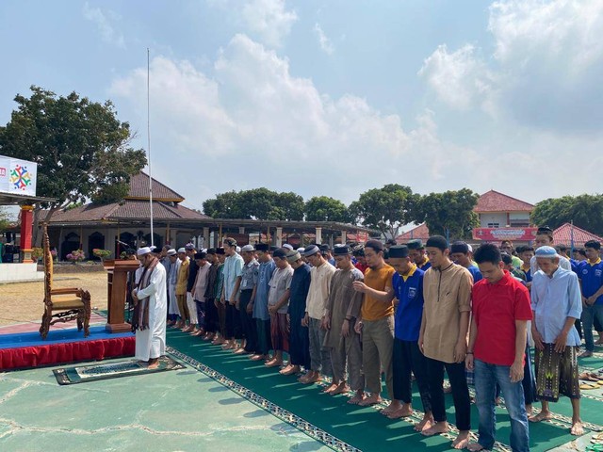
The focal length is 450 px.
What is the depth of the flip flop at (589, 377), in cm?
543.2
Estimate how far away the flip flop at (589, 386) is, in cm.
517.4
